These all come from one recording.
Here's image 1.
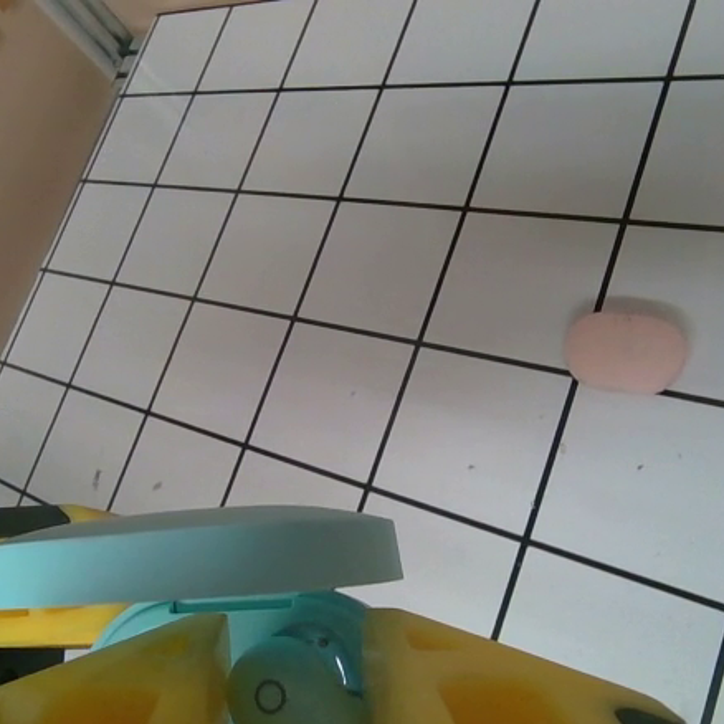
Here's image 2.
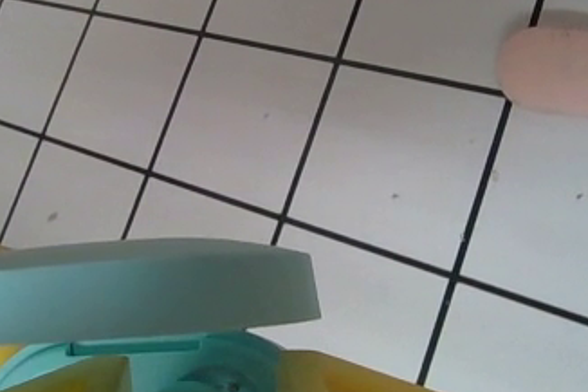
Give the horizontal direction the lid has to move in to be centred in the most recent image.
Right
